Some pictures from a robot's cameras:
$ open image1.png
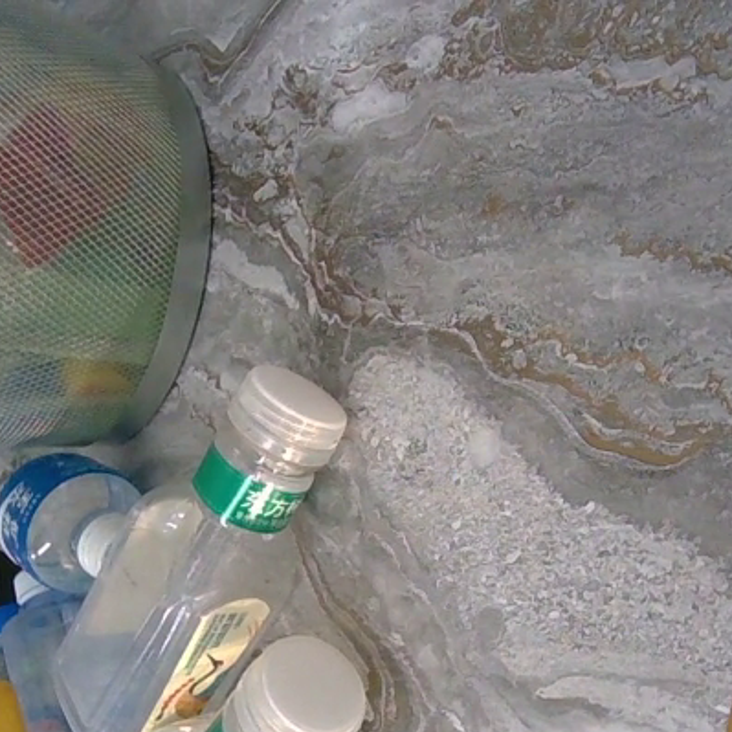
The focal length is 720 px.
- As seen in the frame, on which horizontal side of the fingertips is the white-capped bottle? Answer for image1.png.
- left
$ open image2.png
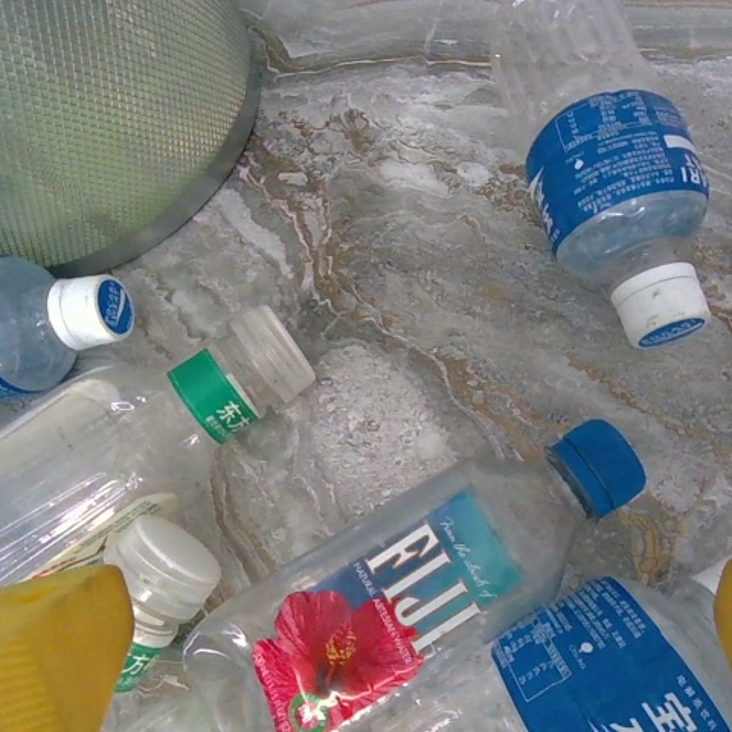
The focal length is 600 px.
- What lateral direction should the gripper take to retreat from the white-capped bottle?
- right
